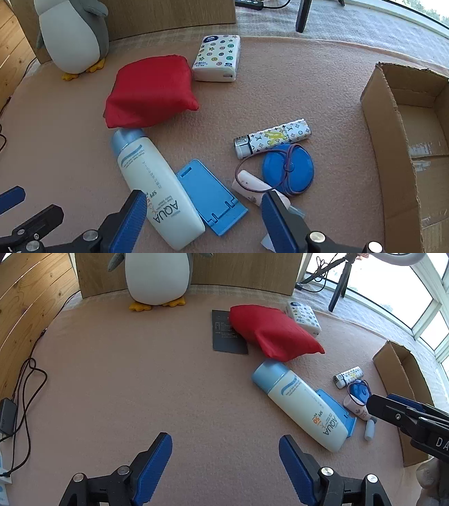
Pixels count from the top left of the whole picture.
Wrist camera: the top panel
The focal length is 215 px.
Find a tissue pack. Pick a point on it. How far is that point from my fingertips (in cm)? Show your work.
Where the fingertips would meet: pixel (205, 199), depth ≈ 12.9 cm
Tissue pack: pixel (218, 58), depth ≈ 25.0 cm
Ahead = object depth - fingertip depth = 25.0 - 12.9 = 12.1 cm
Right of the fingertips ≈ 1.7 cm
Down from the fingertips ≈ -13.6 cm
Straight-line distance = √(ahead² + right² + down²) = √(12.1² + 1.7² + (-13.6)²) = 18.3 cm
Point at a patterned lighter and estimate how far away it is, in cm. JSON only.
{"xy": [273, 137], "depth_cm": 20.5}
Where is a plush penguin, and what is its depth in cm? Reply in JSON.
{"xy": [70, 24], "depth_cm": 26.0}
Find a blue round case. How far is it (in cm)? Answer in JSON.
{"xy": [292, 169], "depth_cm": 18.3}
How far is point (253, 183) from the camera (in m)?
0.180
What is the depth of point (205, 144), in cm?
22.9
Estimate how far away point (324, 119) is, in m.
0.213
